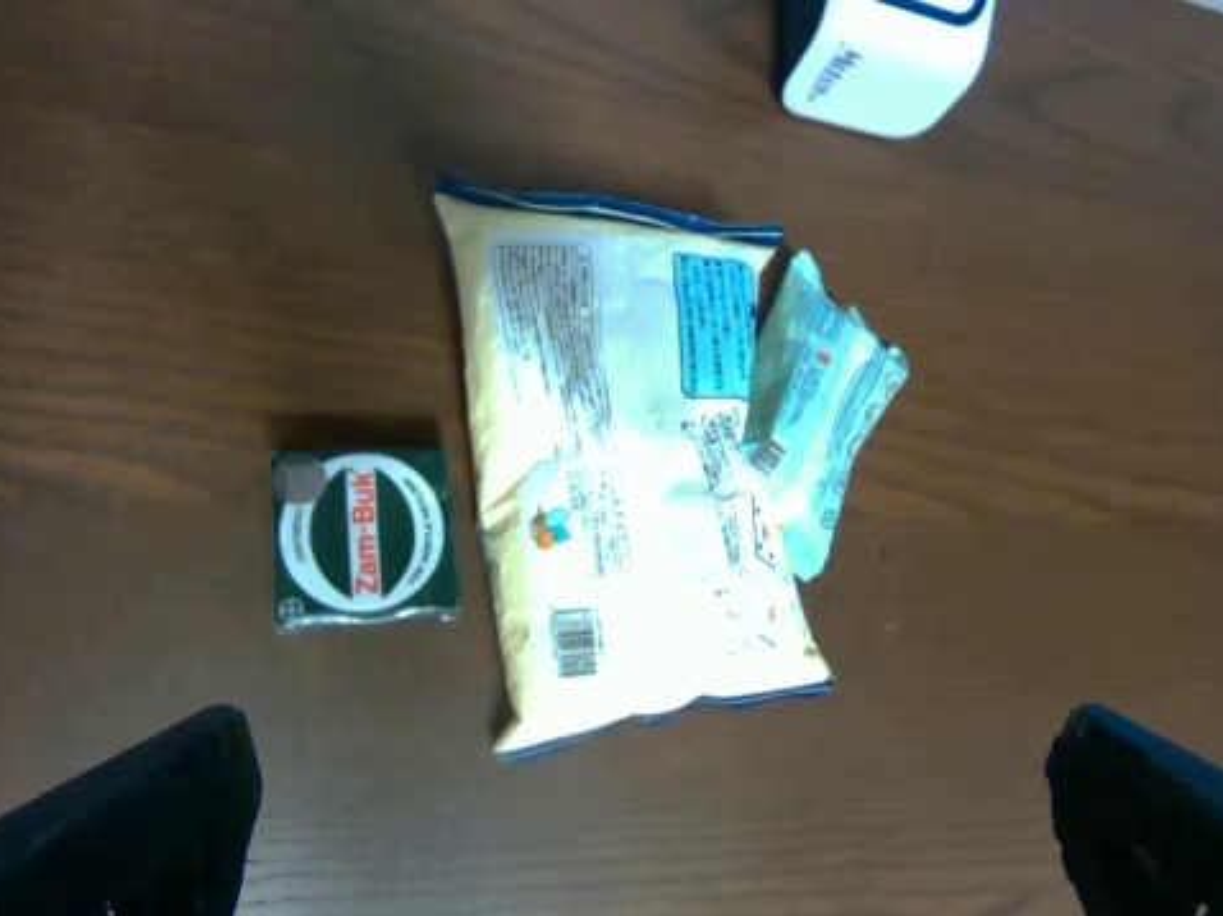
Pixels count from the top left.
Q1. Between the small green square Zam-Buk tin seen at <364, 500> and the snack bag seen at <653, 625>, how far is it?
A1. About 4.4 inches.

Q2. What width must the gripper clear to close on the small green square Zam-Buk tin seen at <364, 500>?
A2. Probably around 2.4 inches.

Q3. Tell me the distance from the viewpoint to the snack bag seen at <653, 625>.
A3. The depth is 12.0 inches.

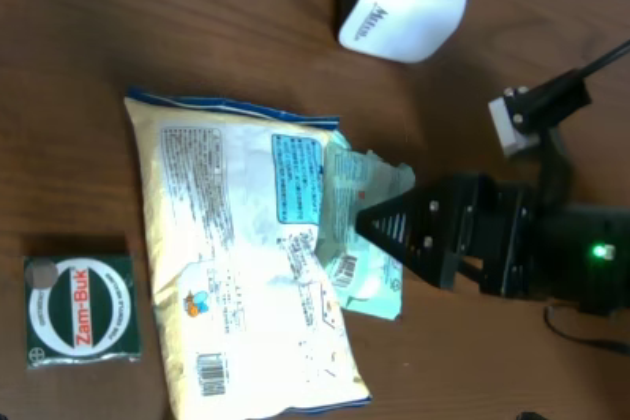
Q4. Tell me the distance from the viewpoint to the small green square Zam-Buk tin seen at <81, 286>.
A4. The depth is 11.6 inches.

